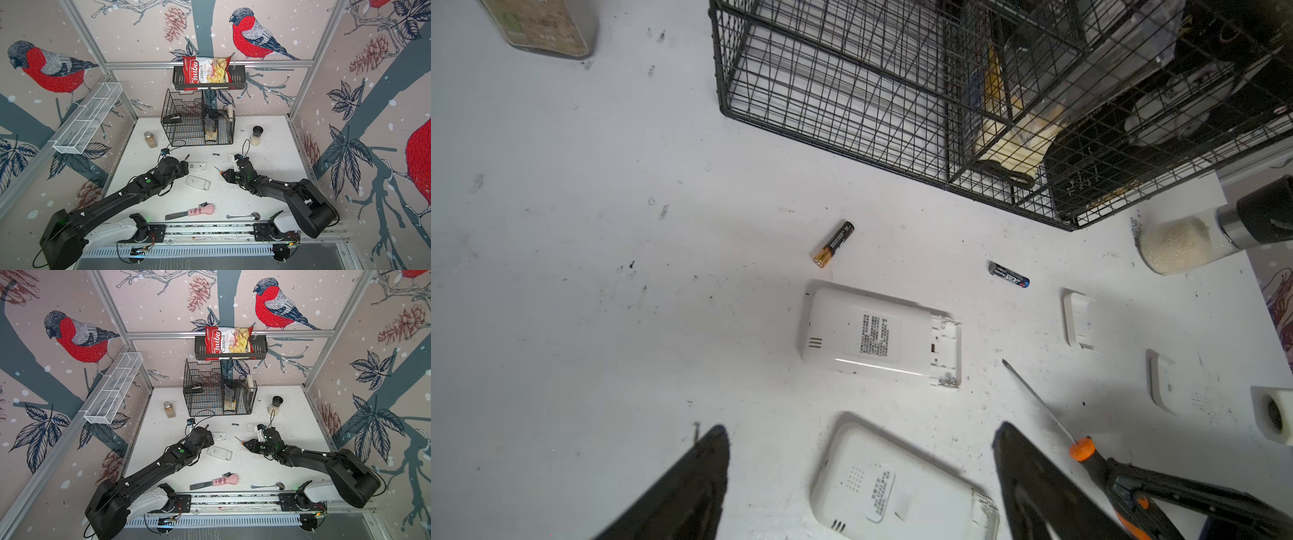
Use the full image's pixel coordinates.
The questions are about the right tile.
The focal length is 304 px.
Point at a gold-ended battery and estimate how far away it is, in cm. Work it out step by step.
Pixel: (834, 244)
Edges: (817, 264), (851, 224)
Apparent size = sqrt((851 - 817)^2 + (264 - 224)^2) = 52 px
Actual size: about 4.4 cm
Distance = focal length * actual size / apparent size = 304 * 4.4 / 52 = 25.7 cm
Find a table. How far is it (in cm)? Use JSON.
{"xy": [570, 280], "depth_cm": 18.4}
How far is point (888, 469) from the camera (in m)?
0.20
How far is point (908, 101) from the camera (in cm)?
32.9
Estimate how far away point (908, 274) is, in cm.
26.6
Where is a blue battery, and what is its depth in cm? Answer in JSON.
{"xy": [1008, 275], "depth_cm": 29.6}
